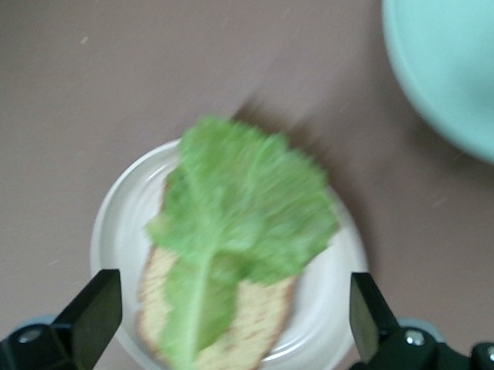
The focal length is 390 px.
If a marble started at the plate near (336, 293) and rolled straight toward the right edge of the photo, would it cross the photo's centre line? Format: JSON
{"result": "no"}
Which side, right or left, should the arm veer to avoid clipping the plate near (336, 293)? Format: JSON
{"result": "left"}
